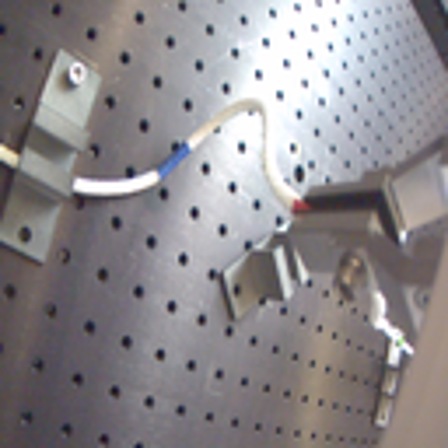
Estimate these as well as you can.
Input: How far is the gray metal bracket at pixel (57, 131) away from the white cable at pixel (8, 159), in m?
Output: Roughly 0.030 m in a straight line.
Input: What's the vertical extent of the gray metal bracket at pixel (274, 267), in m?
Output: It stands 0.029 m high.
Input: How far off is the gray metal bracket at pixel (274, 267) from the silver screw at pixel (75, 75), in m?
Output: About 0.161 m.
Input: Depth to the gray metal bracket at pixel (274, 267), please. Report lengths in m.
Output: It's about 0.257 m away.
